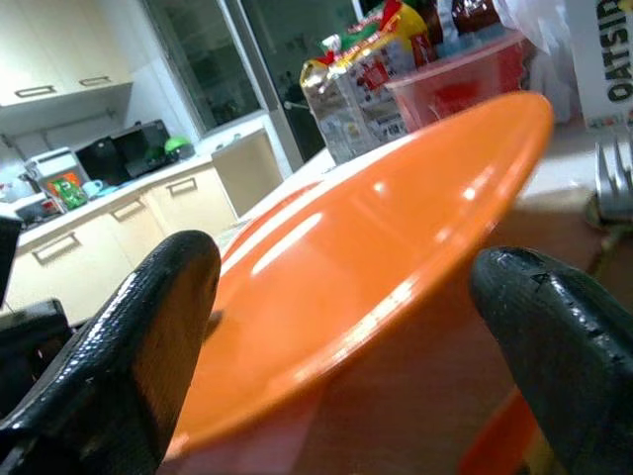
| pixel (433, 427) distance from viewpoint | 118 millimeters |
| pixel (359, 133) ↔ pixel (367, 162) distance | 206 millimeters |
| camera depth of pixel (450, 98) | 321 millimeters |
| pixel (567, 179) range from camera | 242 millimeters |
| pixel (359, 133) camera depth | 462 millimeters |
| closer to viewer pixel (577, 294) vs pixel (367, 162) | Pixel (577, 294) |
| viewer distance to pixel (187, 365) | 80 millimeters |
